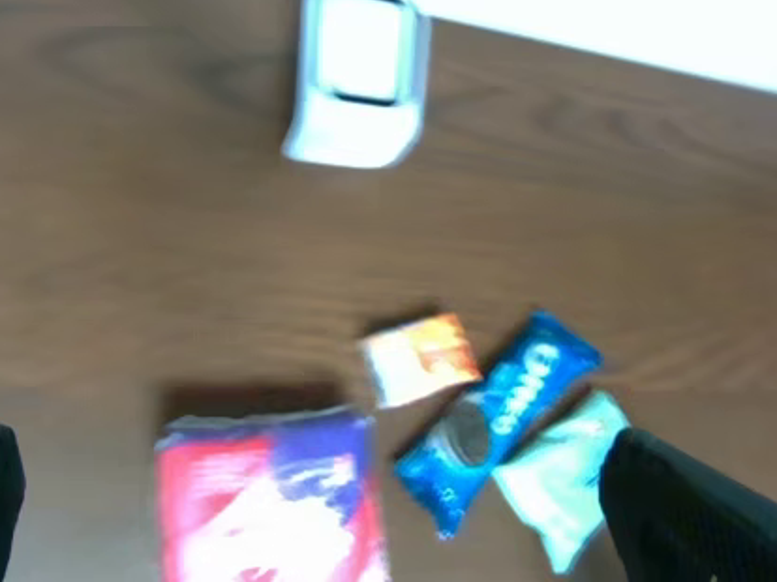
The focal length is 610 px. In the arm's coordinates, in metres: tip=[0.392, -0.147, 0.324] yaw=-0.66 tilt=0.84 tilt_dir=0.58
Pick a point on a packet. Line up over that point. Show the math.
Packet: at (443, 468)
Spot straight below the gripper: (124, 450)
Offset right in the image ≈ 0.216 m
Offset up in the image ≈ -0.009 m
Image right, in the arm's axes = (cos(yaw), sin(yaw)) = (cos(-0.66), sin(-0.66)) = (0.790, -0.613)
Image up, in the arm's axes = (-sin(yaw), cos(yaw)) = (0.613, 0.790)
Move = offset right × image right + offset up × image up = 0.216 × (0.790, -0.613) + (-0.009) × (0.613, 0.790) = (0.165, -0.140) m
Target = tip + move = (0.392, -0.147) + (0.165, -0.140) = (0.557, -0.287) m
Length of the move = √(0.165² + (-0.140)²) = 0.216 m
Lined up before the move (within 0.02 m)? 0.216 ≥ 0.02, so no
